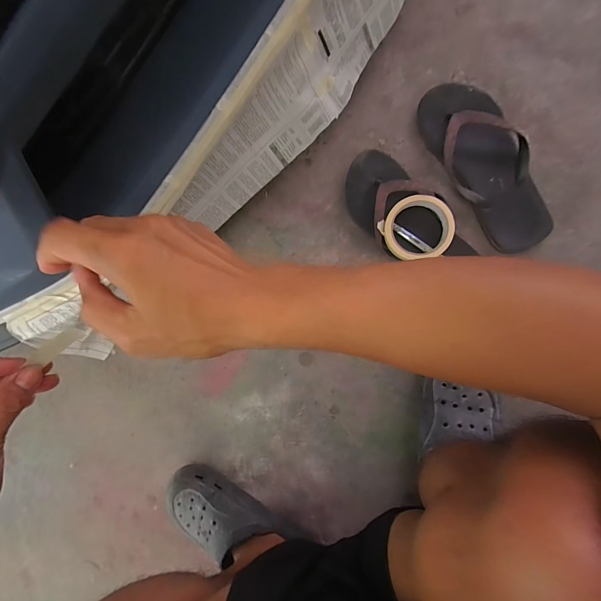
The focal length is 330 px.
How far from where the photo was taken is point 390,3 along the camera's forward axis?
1.482 feet

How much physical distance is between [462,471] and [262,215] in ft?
1.521

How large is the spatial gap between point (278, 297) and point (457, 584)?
190 millimetres

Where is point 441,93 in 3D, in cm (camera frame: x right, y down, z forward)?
(21.1, -30.8, 49.5)

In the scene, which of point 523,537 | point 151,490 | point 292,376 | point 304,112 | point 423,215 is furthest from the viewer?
point 151,490

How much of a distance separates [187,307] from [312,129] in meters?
0.396

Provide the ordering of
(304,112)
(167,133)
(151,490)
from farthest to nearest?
(151,490)
(304,112)
(167,133)

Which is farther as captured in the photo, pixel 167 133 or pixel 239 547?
pixel 239 547

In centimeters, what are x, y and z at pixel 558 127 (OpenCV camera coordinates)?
(37.7, -25.3, 48.5)

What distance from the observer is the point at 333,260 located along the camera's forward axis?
0.555 metres

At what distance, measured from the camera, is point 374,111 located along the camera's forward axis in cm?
53.2

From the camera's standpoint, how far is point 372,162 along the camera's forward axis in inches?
20.34

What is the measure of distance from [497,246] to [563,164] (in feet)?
0.492

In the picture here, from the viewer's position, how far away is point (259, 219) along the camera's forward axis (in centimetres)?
57.4

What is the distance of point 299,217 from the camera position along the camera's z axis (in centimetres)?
56.3

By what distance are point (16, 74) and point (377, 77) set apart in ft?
1.607

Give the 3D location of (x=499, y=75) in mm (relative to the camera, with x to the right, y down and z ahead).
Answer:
(299, -338, 500)

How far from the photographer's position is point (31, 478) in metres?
0.679

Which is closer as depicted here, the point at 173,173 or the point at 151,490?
the point at 173,173

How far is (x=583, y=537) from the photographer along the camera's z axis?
0.142 meters

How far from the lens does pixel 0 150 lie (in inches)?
9.03

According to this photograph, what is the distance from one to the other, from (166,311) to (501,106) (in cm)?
55.9

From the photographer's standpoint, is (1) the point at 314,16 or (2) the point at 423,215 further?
(2) the point at 423,215
